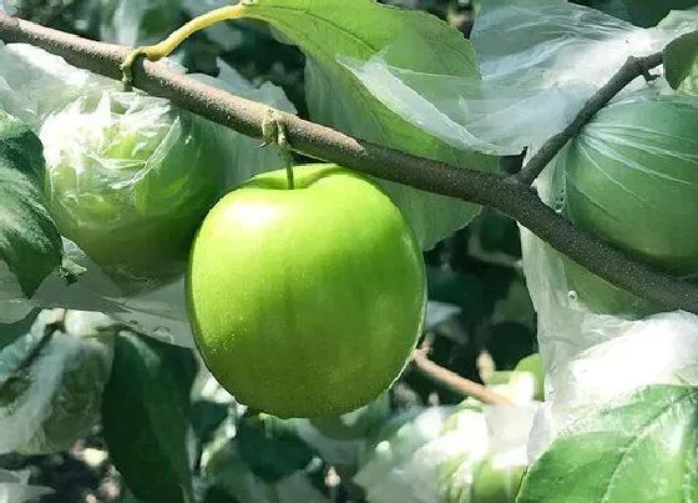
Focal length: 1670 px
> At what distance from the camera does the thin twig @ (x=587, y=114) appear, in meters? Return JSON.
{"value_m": 0.446}
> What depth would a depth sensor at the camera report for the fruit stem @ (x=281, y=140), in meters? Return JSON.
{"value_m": 0.408}
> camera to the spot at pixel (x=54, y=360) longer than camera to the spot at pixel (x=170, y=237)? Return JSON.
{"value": true}
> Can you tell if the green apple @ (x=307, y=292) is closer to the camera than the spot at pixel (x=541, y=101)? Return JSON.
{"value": true}
